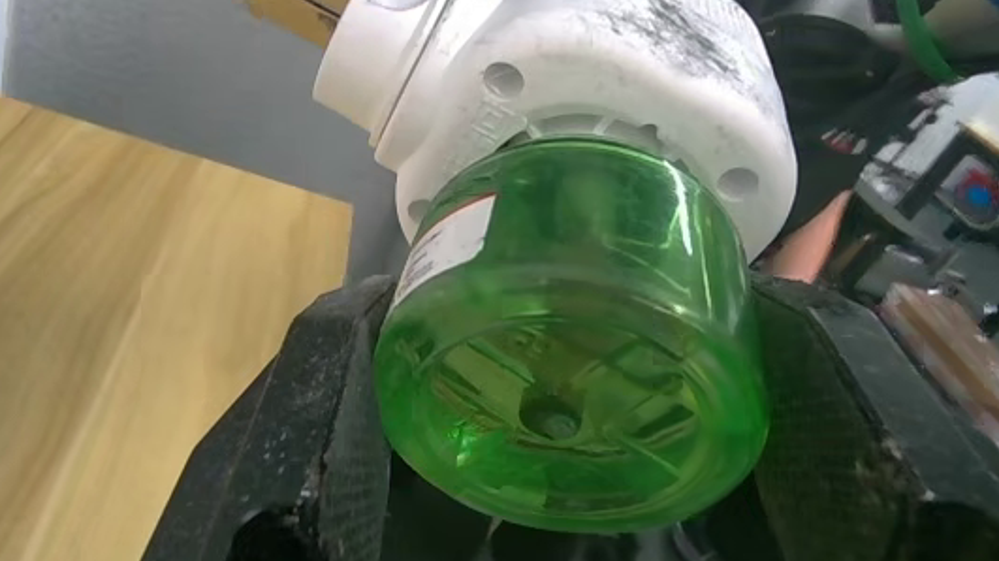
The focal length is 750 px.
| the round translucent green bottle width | 1.6 in |
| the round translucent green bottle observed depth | 3.1 in |
